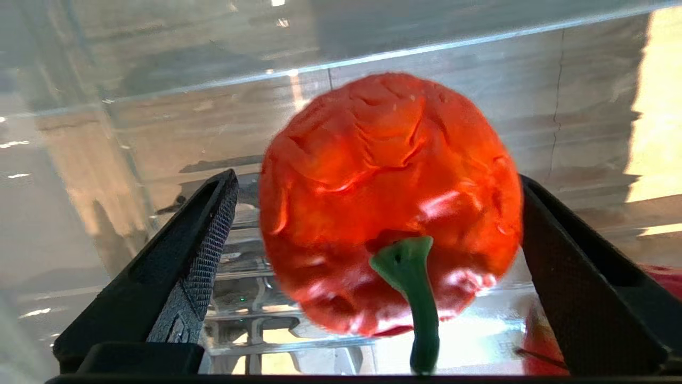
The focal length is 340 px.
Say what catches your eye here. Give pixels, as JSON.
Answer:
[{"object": "orange fruit", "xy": [388, 203]}]

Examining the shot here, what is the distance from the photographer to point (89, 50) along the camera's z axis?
0.184 m
